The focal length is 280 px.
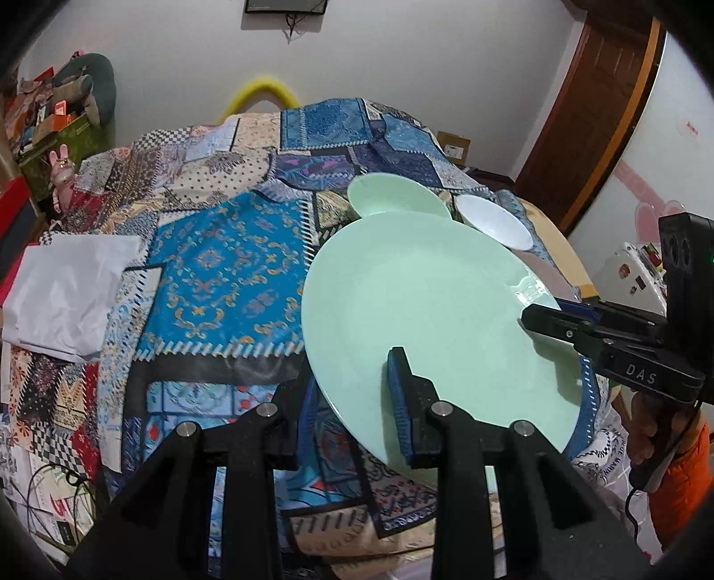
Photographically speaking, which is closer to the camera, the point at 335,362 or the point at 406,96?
the point at 335,362

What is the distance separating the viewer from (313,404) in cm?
9.4

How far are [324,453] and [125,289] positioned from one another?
12.86 inches

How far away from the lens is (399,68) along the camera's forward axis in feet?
3.973

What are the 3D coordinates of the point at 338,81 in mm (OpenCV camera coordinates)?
(-113, -1154, 1217)

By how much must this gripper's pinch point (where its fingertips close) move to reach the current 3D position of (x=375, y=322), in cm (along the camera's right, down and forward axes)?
(0.9, -1.7, 0.8)

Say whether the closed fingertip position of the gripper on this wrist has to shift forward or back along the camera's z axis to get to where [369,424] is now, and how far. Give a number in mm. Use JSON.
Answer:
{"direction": "back", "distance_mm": 30}

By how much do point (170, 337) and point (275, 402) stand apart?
20.0 centimetres

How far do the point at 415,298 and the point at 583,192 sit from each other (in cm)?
148.5

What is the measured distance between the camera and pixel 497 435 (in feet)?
0.228

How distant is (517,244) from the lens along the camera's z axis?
39.5 centimetres

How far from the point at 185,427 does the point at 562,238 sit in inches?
25.17

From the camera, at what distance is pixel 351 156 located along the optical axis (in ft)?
2.099

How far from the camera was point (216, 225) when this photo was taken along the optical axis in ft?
1.052

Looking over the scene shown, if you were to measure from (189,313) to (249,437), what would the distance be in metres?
0.225

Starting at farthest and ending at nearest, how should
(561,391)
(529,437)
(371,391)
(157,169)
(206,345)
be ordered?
(157,169) → (206,345) → (561,391) → (371,391) → (529,437)

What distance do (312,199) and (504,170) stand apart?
2370 mm

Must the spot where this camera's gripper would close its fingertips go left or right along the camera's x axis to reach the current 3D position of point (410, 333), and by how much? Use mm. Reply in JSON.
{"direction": "right", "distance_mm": 28}

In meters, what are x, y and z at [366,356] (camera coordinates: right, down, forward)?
(0.004, 0.031, 0.124)

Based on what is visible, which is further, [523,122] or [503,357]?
[523,122]

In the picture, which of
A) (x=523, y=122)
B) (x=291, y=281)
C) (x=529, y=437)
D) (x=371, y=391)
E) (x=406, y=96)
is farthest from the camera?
(x=523, y=122)

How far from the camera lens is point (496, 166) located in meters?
2.001

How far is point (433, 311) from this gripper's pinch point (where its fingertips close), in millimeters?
54

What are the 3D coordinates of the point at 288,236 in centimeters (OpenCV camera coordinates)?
(-9.2, -6.8, 35.0)

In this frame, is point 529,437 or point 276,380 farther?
point 276,380

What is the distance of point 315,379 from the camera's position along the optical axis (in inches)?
4.08

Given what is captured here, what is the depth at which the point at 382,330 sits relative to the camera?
137 millimetres
